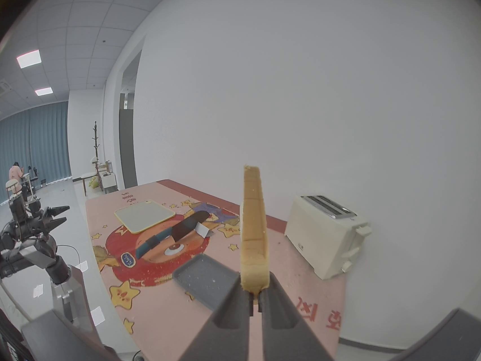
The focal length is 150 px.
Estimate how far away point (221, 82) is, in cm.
58.8
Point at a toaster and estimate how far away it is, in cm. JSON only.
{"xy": [323, 230], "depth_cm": 33.6}
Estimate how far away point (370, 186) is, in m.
0.411
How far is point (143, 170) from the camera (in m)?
1.296
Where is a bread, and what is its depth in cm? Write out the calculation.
Position in the image: (254, 242)
Endpoints: (241, 230), (266, 230)
Apparent span = 266 - 241 = 25 px
True span ≈ 1.2 cm
Depth = focal length · true span / apparent span = 150 · 1.2 / 25 = 7.2 cm
